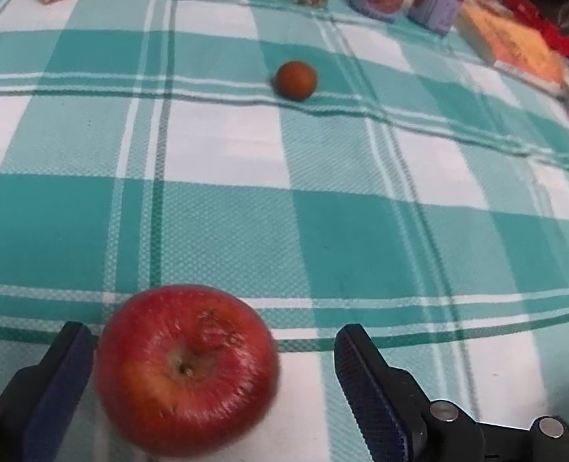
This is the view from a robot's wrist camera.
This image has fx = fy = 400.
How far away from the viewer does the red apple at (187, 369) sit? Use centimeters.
Around 12.3 centimeters.
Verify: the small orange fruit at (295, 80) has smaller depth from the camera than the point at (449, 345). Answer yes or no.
no
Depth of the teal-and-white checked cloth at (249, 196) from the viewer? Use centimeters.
About 23.4 centimeters.
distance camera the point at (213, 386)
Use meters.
0.122 meters or so.
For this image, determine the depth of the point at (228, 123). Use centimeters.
About 26.3 centimeters.
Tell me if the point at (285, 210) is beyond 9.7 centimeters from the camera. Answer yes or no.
yes
